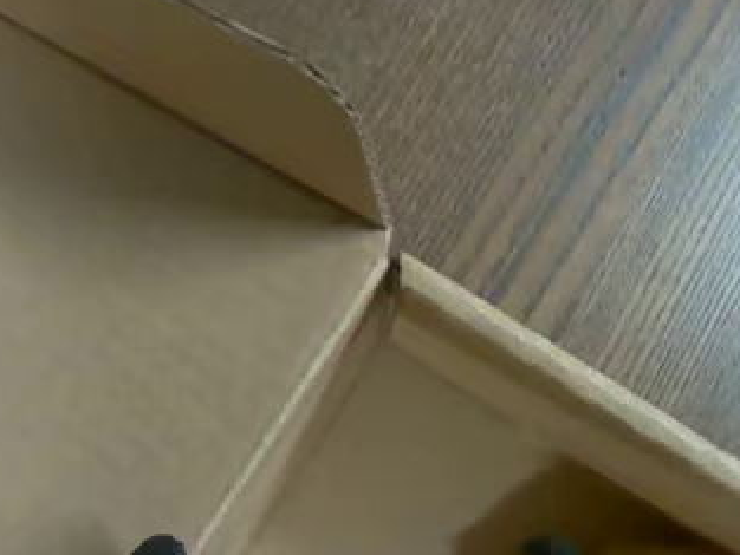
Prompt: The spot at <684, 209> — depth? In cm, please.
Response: 21.3 cm

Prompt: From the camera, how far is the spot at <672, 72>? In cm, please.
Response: 21.8 cm

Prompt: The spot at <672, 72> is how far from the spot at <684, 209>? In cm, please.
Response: 4.0 cm

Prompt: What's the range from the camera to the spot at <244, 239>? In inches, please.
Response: 4.5 in

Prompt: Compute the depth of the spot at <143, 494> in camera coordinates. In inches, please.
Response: 4.2 in

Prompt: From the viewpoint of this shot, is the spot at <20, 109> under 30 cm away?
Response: yep

